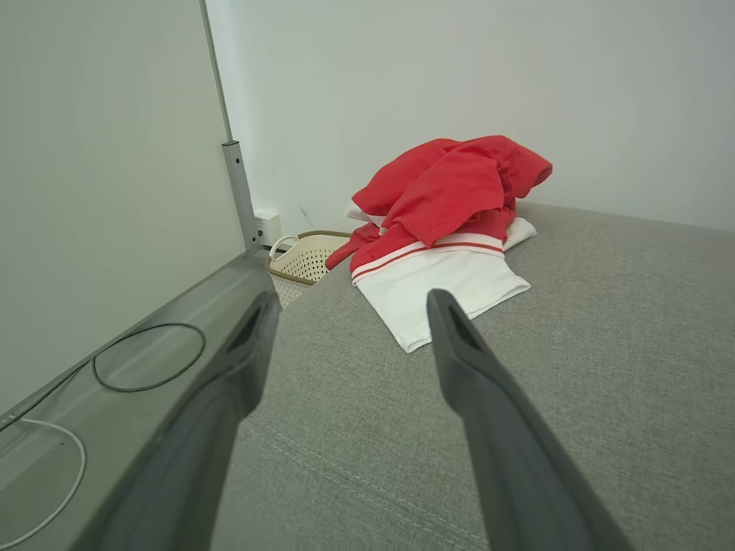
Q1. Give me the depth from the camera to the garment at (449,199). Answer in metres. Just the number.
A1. 0.342

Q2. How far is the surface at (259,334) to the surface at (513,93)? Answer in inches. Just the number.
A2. 26.2

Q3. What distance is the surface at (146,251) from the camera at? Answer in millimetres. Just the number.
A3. 732

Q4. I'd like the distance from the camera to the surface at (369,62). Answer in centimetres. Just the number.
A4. 69.4

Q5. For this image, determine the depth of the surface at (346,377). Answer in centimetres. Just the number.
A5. 27.7

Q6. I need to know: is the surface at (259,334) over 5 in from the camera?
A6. No.

